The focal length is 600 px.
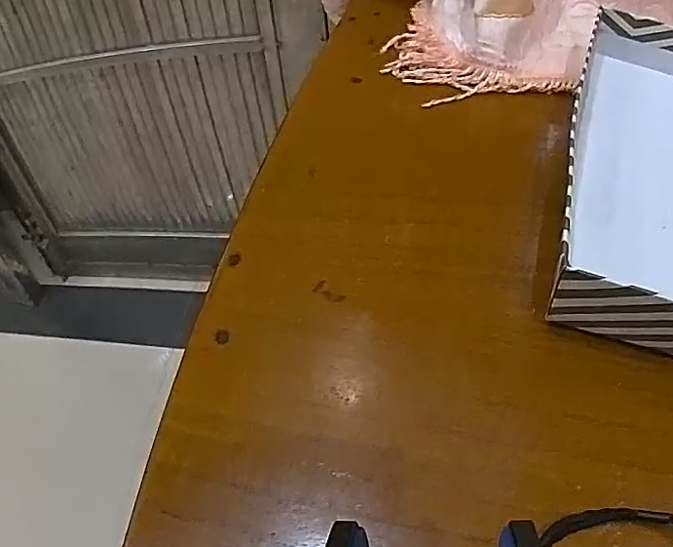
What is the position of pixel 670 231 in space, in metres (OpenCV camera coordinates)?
(0.159, -0.026, 0.256)

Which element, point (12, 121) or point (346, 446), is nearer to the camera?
point (346, 446)

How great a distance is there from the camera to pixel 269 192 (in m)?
0.301

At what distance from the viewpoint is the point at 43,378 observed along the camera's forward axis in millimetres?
1224

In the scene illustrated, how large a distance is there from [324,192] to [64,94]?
885mm

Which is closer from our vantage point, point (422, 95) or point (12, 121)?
point (422, 95)

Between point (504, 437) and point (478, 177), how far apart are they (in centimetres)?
14.0

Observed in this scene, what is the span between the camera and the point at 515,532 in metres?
0.104

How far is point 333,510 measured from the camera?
0.650ft

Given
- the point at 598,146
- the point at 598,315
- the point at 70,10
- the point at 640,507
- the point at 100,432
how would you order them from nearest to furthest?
the point at 640,507 → the point at 598,315 → the point at 598,146 → the point at 70,10 → the point at 100,432

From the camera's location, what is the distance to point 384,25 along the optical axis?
15.85 inches

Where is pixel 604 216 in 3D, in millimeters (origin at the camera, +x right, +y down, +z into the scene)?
(125, -30, 264)

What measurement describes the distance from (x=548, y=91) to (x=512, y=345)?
7.36 inches

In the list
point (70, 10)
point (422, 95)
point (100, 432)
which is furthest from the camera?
point (100, 432)

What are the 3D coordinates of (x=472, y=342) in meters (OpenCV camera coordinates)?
(0.054, 0.027, 0.234)

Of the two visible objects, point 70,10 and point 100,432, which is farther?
point 100,432

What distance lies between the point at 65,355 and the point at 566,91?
1.218m

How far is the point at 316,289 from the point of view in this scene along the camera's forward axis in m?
0.259

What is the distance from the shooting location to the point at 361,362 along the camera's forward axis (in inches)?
9.22

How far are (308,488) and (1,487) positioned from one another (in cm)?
118.1

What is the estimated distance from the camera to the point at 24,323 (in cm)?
133.3

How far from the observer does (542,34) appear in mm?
353

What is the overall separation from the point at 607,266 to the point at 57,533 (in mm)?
1130
